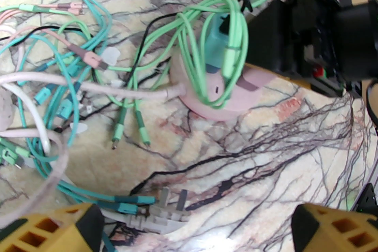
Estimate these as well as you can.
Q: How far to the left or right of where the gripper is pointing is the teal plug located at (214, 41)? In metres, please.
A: 0.023 metres right
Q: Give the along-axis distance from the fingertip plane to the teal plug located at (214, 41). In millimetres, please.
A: 119 millimetres
